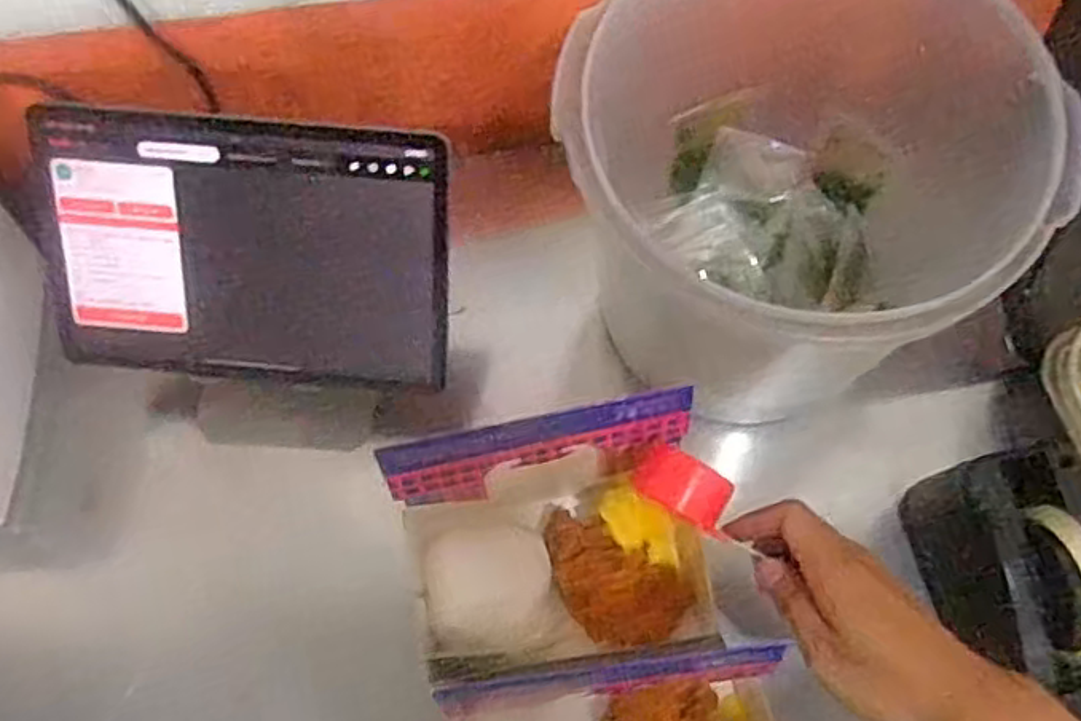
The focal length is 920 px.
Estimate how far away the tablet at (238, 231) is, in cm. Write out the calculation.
Opposite edges: (38, 228), (448, 262)
Real size ≈ 25.5 cm
Apparent size = √((448 - 38)² + (262 - 228)²) = 411 px
Distance from the camera = focal length · real size / apparent size = 920 · 25.5 / 411 = 57.1 cm
